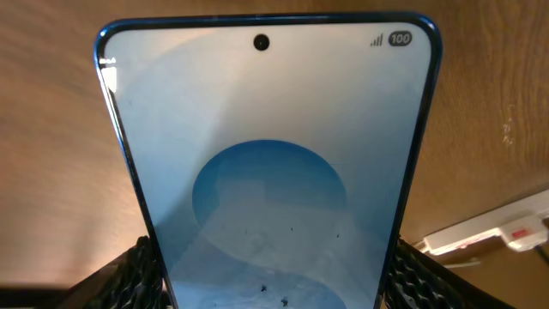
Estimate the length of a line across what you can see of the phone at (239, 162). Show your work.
True size ≈ 7.4 cm
Endpoints: (128, 165), (416, 159)
Size in the image = √((416 - 128)² + (165 - 159)²) = 288 px
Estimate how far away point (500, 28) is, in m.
0.154
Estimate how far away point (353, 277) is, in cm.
8.9
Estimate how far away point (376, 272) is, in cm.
8.7
